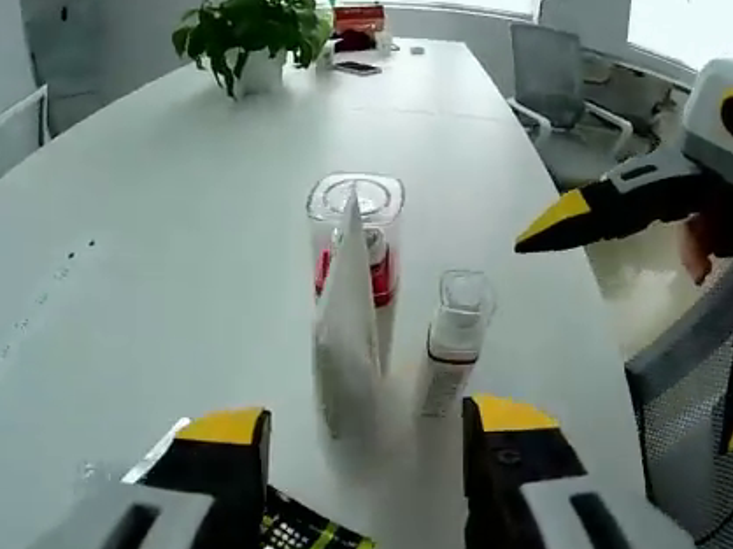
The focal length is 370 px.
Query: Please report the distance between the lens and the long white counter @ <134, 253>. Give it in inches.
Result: Its depth is about 15 in.
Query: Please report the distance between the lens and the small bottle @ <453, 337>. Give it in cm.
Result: About 18 cm.
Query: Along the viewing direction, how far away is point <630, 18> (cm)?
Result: Approximately 148 cm.
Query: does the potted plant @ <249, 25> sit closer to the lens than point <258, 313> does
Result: No.
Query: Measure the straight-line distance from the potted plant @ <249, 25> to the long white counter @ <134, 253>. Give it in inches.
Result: Somewhere around 22 in.
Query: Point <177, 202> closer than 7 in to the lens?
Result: No.
